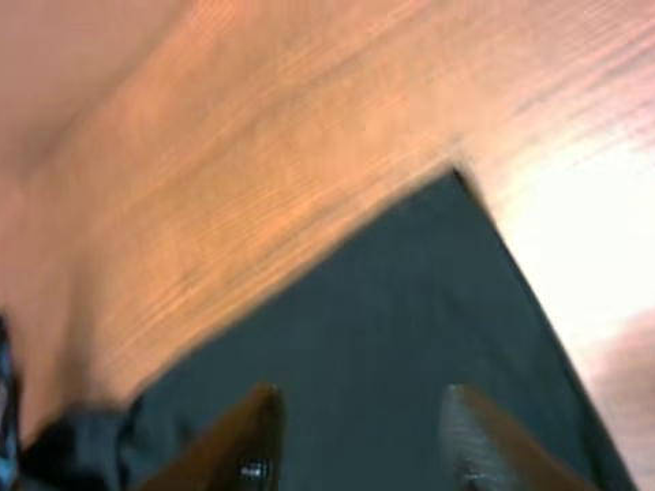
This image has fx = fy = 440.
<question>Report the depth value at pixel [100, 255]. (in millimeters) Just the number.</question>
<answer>505</answer>
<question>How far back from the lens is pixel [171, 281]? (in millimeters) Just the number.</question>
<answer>420</answer>
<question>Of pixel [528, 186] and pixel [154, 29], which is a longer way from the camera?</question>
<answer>pixel [154, 29]</answer>
